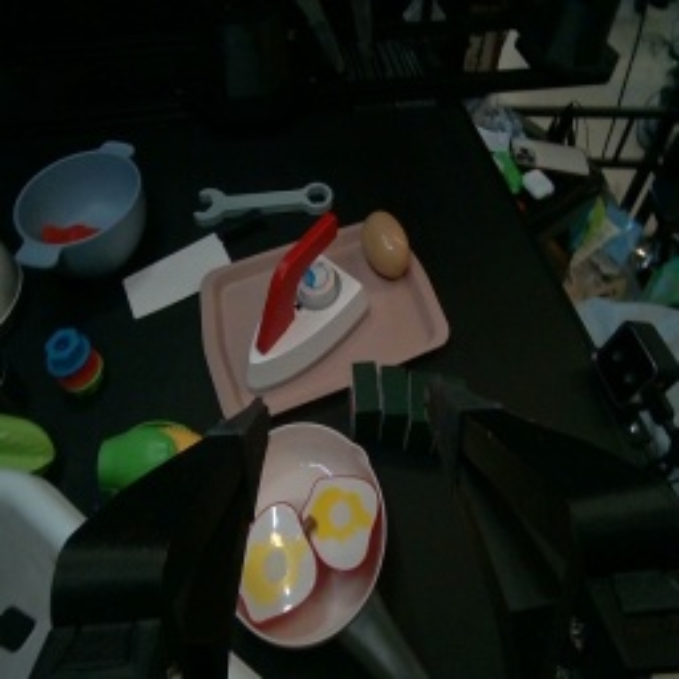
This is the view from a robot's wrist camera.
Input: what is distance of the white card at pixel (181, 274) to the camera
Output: 429 mm
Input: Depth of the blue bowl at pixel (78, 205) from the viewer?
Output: 450 mm
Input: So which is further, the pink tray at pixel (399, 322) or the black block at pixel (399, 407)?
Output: The pink tray
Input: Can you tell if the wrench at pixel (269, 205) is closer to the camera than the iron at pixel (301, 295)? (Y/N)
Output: N
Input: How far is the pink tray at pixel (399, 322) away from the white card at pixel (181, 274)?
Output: 226 mm
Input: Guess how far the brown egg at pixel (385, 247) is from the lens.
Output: 411 mm
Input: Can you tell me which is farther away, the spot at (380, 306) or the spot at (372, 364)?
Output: The spot at (380, 306)
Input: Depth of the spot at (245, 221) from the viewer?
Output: 465 mm
